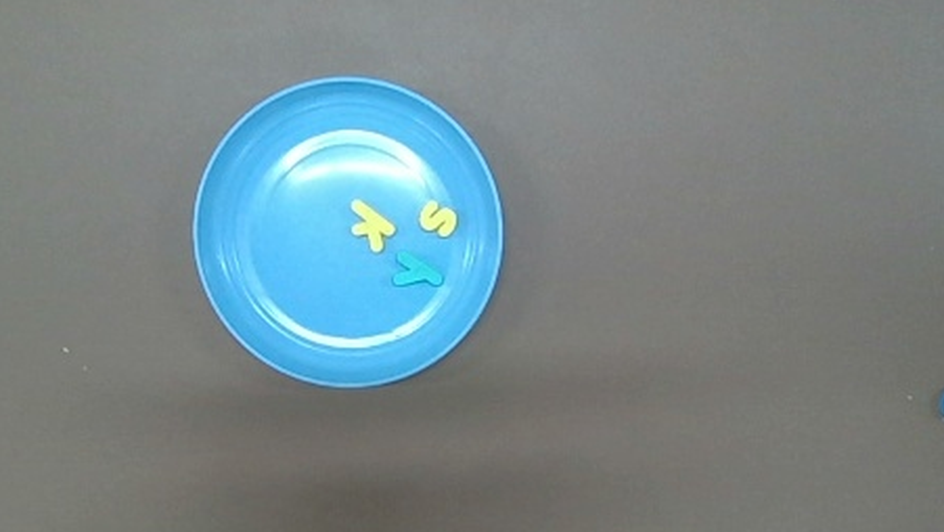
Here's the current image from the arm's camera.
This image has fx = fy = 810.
Q: The blue plate at (x=350, y=239) less wide than 0.4 metres?
A: Yes.
